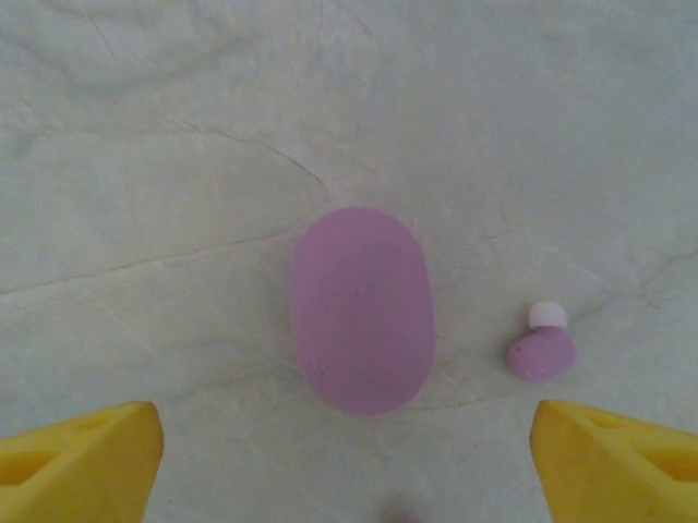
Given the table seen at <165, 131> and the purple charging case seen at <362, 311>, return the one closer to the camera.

Out of the table seen at <165, 131> and the purple charging case seen at <362, 311>, closest to the camera is the purple charging case.

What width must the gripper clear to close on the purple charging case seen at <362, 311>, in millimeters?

Width-wise, the purple charging case seen at <362, 311> comes in at 41mm.

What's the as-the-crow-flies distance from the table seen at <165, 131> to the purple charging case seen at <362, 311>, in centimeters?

The straight-line distance between the table seen at <165, 131> and the purple charging case seen at <362, 311> is 9.0cm.

